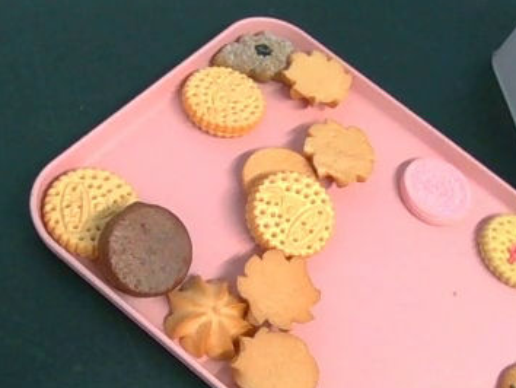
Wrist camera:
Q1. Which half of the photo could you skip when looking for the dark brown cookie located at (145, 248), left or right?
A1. Right

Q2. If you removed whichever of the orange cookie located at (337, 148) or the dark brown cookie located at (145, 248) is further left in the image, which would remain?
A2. The orange cookie

